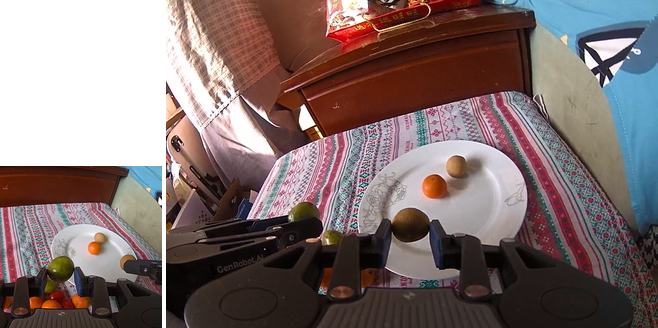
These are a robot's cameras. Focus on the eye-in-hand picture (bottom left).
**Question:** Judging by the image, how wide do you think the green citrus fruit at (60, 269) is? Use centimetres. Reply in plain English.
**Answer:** The breadth of the green citrus fruit at (60, 269) is about 3 cm.

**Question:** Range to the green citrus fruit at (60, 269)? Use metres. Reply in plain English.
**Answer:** The green citrus fruit at (60, 269) sits 0.14 m from the camera.

